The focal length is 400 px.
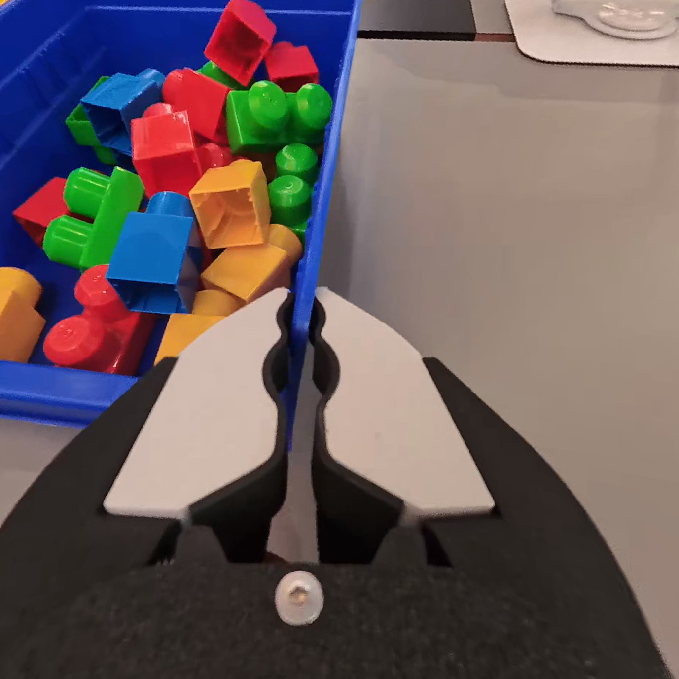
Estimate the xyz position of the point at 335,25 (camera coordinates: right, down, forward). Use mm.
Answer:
(-4, -215, 261)

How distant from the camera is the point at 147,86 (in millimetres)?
233

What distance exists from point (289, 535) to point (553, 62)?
469 mm

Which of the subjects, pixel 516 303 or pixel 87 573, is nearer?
pixel 87 573

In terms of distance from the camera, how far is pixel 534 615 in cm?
5.2

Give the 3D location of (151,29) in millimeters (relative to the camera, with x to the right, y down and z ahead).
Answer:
(-139, -228, 268)

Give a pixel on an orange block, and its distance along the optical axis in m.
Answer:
(232, 205), 0.192 m

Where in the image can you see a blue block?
(153, 253)

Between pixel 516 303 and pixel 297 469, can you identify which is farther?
pixel 516 303

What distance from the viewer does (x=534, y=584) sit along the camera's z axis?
0.191 feet

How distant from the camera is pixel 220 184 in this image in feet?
0.613

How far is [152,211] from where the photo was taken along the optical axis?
7.21 inches

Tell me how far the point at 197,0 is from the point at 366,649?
1.169ft

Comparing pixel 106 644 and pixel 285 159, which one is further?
pixel 285 159

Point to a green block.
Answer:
[278, 117]

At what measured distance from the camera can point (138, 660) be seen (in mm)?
44

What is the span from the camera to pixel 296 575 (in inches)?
2.06

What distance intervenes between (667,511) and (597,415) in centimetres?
4.4

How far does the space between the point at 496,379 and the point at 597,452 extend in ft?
0.173

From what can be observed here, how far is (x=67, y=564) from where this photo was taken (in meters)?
0.054

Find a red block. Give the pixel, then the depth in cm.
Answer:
(165, 151), 18.8 cm
